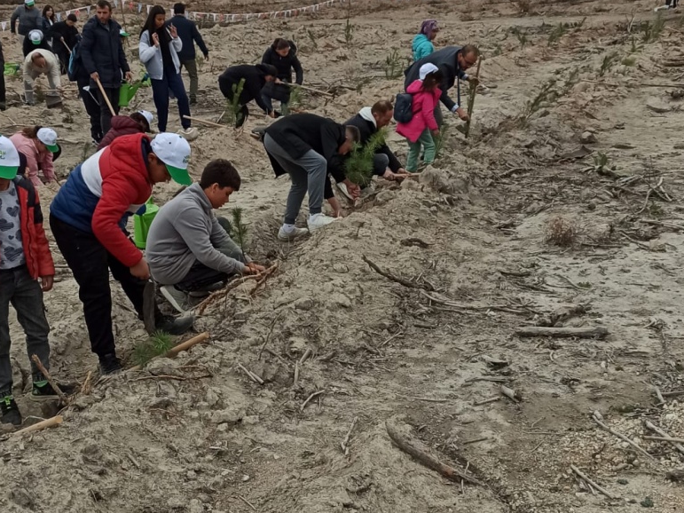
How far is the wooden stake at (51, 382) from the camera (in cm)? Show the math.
Endpoints: (32, 355), (66, 403)
Real size ≈ 32.2 cm
Apparent size = √((66 − 32)² + (403 − 355)²) = 59 px
Focal length ≈ 810 px
Distance = focal length × real size ÷ apparent size = 810 × 32.2 ÷ 59 = 442.1 cm
